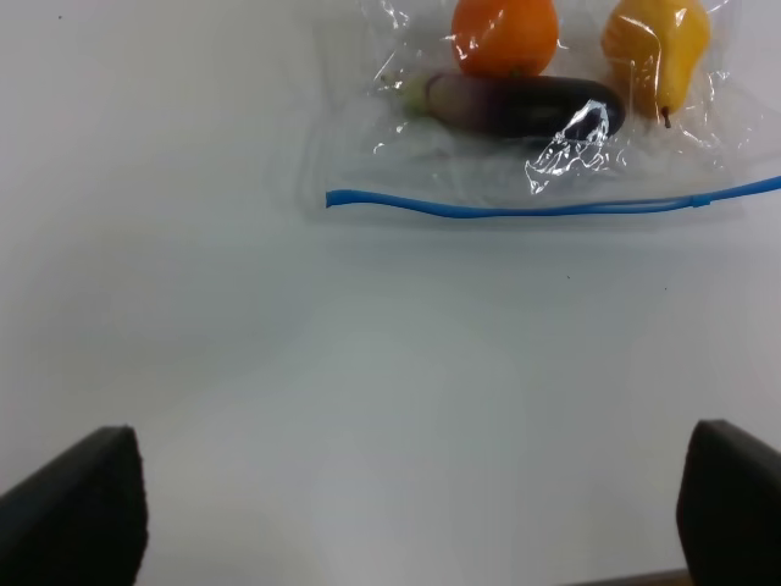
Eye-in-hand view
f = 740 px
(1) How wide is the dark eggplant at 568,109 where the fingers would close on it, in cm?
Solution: 4.3cm.
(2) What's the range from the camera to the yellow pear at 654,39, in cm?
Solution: 53.4cm.
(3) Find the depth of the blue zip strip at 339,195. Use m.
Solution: 0.518m.
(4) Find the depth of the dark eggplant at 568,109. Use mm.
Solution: 520mm.
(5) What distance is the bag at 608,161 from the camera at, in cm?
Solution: 54.9cm.
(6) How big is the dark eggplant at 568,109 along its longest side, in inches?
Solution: 6.4in.
